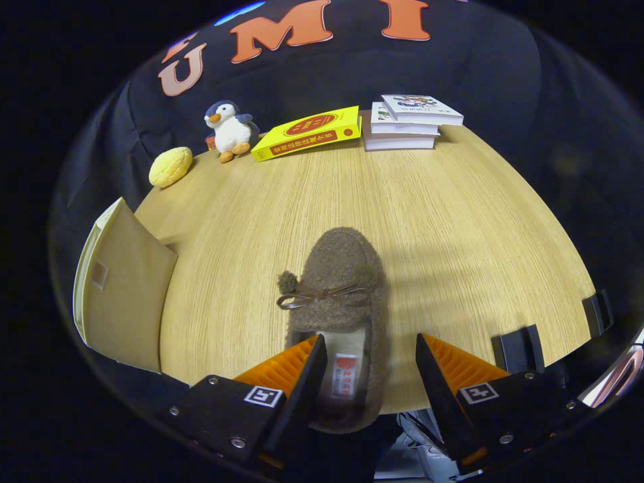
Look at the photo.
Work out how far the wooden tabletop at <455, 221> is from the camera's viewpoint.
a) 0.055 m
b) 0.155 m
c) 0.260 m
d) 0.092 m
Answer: c) 0.260 m
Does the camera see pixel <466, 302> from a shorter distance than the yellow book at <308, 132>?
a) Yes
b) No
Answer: a) Yes
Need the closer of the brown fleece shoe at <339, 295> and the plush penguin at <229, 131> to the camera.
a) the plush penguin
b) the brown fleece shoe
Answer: b) the brown fleece shoe
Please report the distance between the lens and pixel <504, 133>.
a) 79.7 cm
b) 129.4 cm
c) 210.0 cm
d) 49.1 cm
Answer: d) 49.1 cm
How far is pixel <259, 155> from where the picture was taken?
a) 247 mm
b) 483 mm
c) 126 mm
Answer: b) 483 mm
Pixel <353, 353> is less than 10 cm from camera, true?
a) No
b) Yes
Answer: a) No
